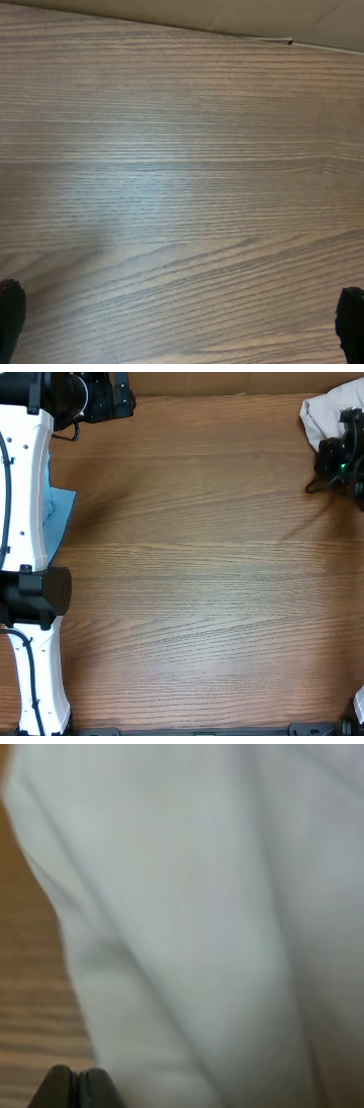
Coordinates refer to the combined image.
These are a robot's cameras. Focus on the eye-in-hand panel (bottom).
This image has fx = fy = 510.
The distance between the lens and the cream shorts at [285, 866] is 6 inches.
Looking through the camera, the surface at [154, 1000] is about 6 inches away.
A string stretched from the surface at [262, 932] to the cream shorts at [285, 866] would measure 1 inch.
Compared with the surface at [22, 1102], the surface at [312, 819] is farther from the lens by 1 inch.
